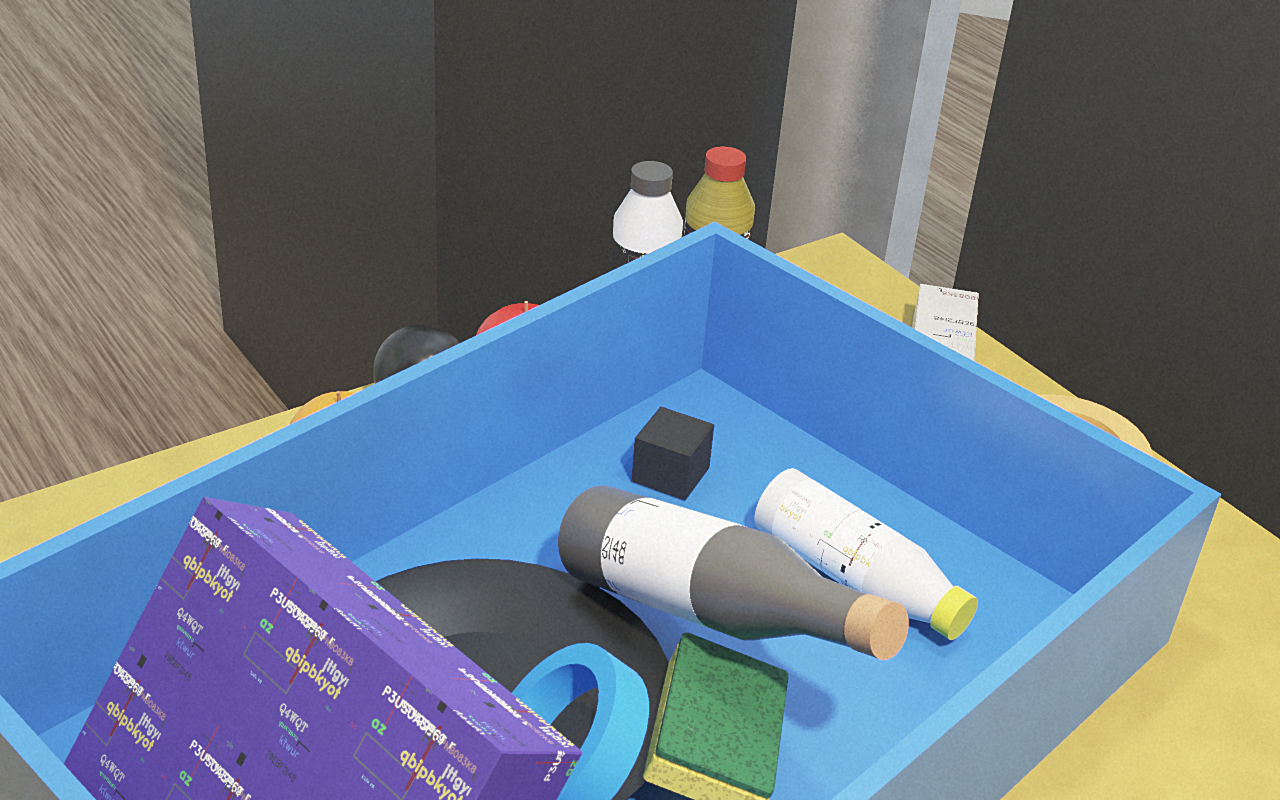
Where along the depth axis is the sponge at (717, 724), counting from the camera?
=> Looks like 88 cm.
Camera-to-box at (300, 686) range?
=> Roughly 75 cm.
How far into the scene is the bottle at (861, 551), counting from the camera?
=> Somewhere near 101 cm.
